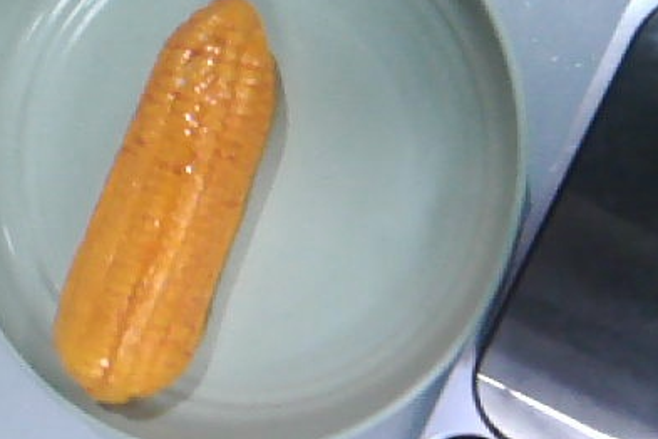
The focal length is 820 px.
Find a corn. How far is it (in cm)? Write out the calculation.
Pixel: (129, 325)
Edges: (108, 178), (238, 222)
Apparent size = √((238 − 108)² + (222 − 178)²) = 137 px
Real size ≈ 4.1 cm
Depth = focal length × real size / apparent size = 820 × 4.1 / 137 = 24.5 cm
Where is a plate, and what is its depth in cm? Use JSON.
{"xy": [372, 250], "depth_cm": 27.7}
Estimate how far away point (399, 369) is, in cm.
26.6
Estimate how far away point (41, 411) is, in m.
0.311
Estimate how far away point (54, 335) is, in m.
0.263
